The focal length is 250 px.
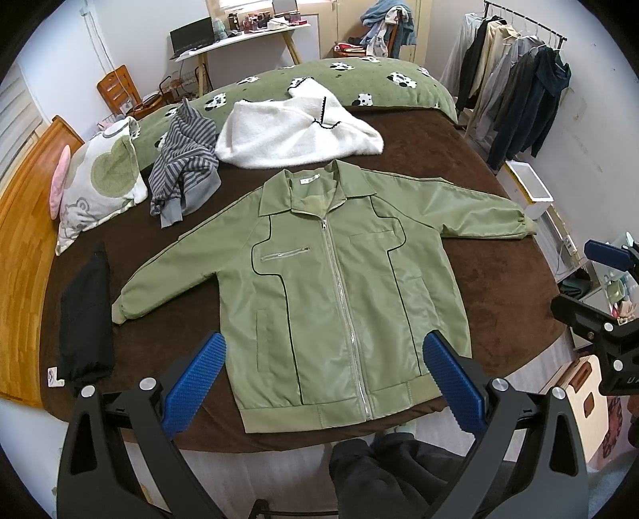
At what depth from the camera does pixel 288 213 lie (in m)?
0.640

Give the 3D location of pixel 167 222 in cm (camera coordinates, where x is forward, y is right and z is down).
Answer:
(66.5, -48.7, -13.0)

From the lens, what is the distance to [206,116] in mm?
752

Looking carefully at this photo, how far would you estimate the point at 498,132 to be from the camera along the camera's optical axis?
3.112 ft

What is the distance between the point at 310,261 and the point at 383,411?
36.7 cm

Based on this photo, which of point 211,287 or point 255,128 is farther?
point 255,128

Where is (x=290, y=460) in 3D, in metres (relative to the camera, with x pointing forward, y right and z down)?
(0.711, -0.117, 0.750)

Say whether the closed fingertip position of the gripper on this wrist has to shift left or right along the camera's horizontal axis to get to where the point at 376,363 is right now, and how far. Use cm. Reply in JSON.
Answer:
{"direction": "right", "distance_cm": 10.9}

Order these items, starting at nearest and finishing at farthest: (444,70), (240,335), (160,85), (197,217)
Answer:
1. (240,335)
2. (197,217)
3. (444,70)
4. (160,85)

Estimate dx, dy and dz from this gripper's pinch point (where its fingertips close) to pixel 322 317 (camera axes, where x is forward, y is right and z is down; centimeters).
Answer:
(37.2, 0.4, 7.7)

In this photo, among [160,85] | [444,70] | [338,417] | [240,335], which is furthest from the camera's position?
[160,85]

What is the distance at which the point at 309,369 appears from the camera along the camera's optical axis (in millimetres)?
440

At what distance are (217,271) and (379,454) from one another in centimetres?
74.2

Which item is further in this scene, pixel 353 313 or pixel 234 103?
pixel 234 103

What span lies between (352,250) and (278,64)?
211.3cm

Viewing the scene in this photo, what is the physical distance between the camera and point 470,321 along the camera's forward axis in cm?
47.6

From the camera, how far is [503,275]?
1.707 feet

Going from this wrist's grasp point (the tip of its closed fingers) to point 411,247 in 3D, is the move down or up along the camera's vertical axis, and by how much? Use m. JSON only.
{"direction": "up", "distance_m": 0.073}

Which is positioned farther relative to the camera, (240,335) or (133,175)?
(133,175)

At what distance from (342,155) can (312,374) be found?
0.643m

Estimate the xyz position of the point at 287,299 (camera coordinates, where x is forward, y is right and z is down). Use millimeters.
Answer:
(527, -72, 78)

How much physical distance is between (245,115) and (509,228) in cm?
91.8

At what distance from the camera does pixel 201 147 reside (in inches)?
26.46

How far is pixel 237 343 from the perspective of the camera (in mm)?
478

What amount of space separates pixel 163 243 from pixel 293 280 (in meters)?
0.441

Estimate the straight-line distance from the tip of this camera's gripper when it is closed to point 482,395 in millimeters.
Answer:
89

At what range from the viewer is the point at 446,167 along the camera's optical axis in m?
0.707
